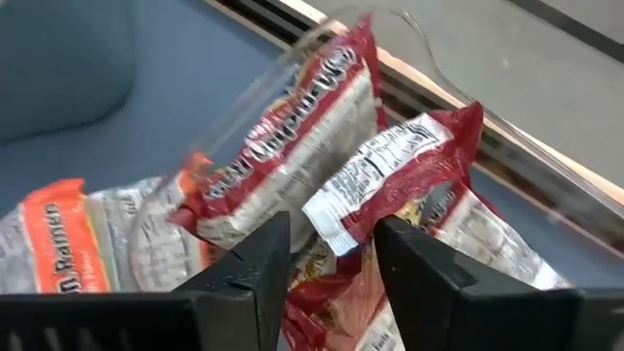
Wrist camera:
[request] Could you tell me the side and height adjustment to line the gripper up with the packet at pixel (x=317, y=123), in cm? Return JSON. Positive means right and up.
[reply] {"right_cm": -0.7, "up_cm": 2.8}
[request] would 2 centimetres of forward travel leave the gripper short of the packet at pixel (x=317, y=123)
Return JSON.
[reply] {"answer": true}
